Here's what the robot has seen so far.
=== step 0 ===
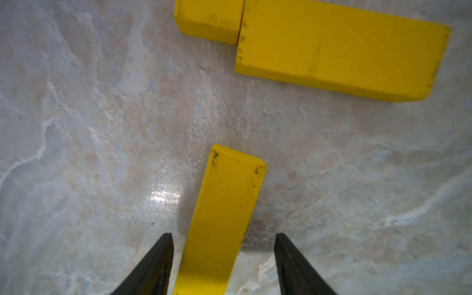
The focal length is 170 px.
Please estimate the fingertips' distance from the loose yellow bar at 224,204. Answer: 1.0 inches.
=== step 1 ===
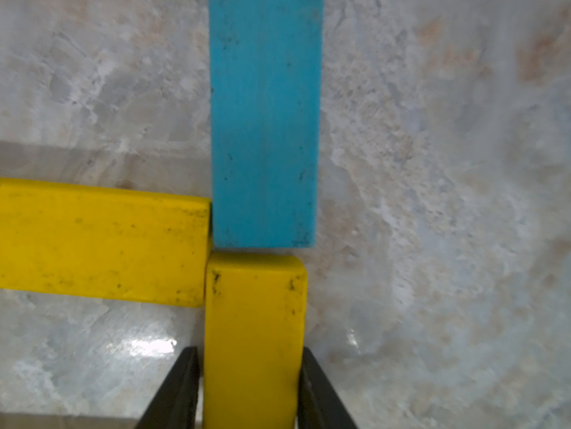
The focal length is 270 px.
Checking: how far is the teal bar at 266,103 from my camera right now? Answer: 2.8 inches.
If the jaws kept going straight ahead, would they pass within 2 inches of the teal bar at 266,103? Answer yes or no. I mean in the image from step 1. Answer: No.
